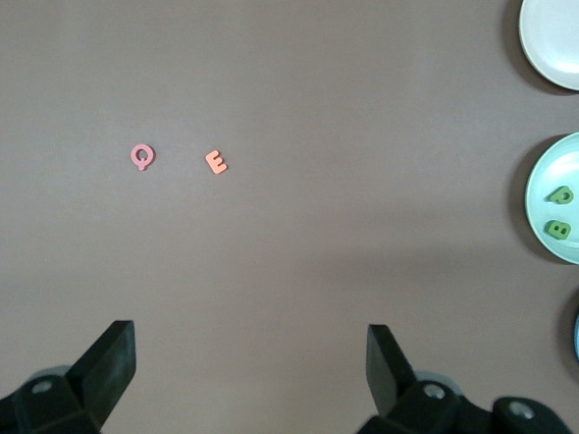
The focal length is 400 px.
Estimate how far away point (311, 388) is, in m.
0.60
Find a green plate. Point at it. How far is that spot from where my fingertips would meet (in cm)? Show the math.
Where the fingertips would meet: at (251, 343), depth: about 16.4 cm
Green plate: at (562, 195), depth: about 58.0 cm
Ahead = object depth - fingertip depth = 58.0 - 16.4 = 41.6 cm
Right of the fingertips: about 43.4 cm
Down from the fingertips: about -6.1 cm
Total distance = sqrt(ahead^2 + right^2 + down^2) = sqrt(41.6^2 + 43.4^2 + (-6.1)^2) = 60.4 cm
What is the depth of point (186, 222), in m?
0.59
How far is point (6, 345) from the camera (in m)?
0.60
